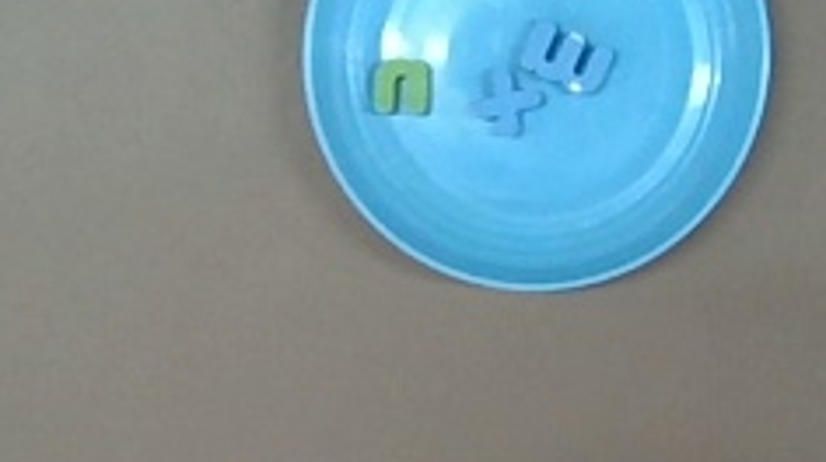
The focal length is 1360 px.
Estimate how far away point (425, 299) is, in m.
0.63
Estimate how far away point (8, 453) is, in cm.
64.4
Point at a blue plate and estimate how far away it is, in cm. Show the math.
Pixel: (537, 8)
Edge pixels: (306, 54), (768, 54)
Apparent span = 768 - 306 = 462 px
True span ≈ 20.0 cm
Distance = focal length * true span / apparent span = 1360 * 20.0 / 462 = 58.9 cm
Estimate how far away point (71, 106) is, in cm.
61.6
